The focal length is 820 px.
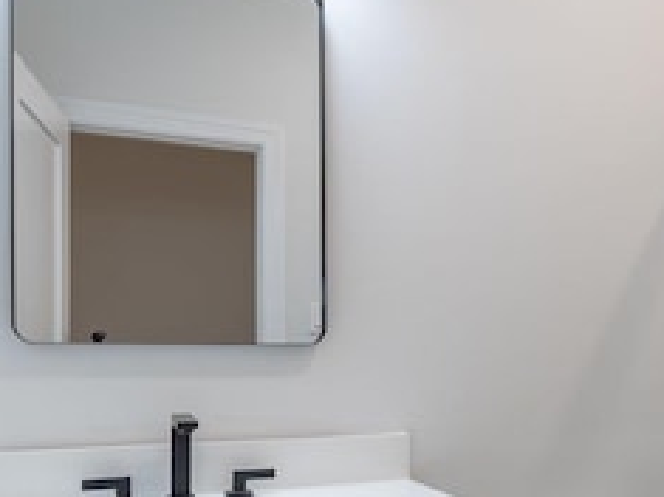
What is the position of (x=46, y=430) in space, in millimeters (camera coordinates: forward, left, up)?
(1671, 533, -362)

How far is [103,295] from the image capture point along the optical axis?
5.66 ft

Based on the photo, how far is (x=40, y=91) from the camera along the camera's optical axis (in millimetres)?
1766

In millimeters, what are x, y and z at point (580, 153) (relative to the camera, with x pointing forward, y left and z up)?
(2073, -642, 239)

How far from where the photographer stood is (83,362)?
1709 mm

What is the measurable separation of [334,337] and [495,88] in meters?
0.73

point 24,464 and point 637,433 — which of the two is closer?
point 24,464

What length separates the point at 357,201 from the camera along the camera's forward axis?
189 centimetres

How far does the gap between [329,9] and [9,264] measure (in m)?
0.85

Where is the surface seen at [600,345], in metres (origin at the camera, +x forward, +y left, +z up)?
(2.02, -0.70, -0.25)

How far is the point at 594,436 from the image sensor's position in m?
1.98

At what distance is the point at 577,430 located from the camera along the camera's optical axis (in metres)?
1.97

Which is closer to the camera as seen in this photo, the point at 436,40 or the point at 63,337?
the point at 63,337

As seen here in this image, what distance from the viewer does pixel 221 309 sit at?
177 cm

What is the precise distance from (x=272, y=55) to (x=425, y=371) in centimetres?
76

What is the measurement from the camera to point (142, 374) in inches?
68.2

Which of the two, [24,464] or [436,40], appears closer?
[24,464]

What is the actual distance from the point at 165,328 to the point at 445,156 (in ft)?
2.44

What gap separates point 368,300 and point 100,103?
0.66 meters

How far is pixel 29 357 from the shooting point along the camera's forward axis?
1.69 m

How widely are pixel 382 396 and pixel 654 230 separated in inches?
35.0
